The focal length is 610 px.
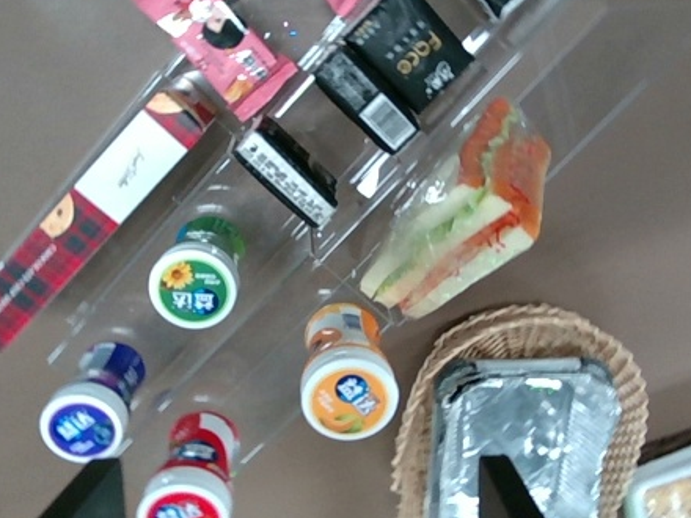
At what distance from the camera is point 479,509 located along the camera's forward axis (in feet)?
0.449

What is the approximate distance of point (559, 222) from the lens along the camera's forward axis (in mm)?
559

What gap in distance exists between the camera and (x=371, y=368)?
33.7 cm

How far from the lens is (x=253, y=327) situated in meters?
0.563

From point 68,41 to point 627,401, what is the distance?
0.582m

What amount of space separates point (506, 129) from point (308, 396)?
18.7 cm

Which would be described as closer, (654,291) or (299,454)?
(654,291)

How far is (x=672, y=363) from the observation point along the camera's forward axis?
0.618 m

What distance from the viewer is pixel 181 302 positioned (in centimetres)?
38.3

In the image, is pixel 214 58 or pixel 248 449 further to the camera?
pixel 248 449

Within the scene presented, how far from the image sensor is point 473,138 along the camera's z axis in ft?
1.048

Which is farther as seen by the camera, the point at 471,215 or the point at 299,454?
the point at 299,454

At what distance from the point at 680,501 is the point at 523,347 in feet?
0.855

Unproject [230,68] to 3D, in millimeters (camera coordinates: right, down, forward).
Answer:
(-83, -138, 434)

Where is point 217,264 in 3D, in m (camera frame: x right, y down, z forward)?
(-0.079, 0.003, 0.376)

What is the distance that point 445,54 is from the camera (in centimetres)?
38.8

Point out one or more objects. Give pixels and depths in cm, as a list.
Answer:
- sandwich [468, 218]: 29.3 cm
- black cartons [407, 54]: 38.6 cm
- foil box [525, 449]: 58.1 cm

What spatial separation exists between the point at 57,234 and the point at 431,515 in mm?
410
